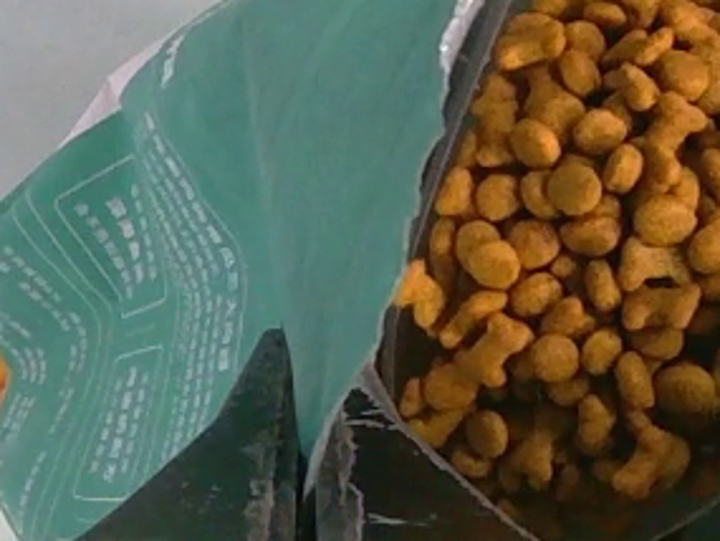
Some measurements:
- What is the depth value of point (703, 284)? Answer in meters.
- 0.135m
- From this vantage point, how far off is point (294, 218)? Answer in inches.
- 4.8in
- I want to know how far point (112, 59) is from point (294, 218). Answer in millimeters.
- 349mm
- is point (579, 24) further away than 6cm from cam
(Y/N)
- Y
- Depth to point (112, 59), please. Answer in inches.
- 17.6in
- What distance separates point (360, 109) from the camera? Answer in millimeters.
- 120mm
